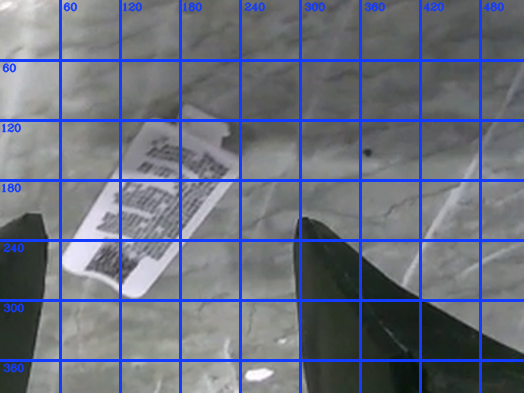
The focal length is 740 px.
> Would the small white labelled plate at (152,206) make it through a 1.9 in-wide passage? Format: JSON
{"estimate": true}
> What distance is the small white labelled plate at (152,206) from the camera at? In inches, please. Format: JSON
{"estimate_in": 7.0}
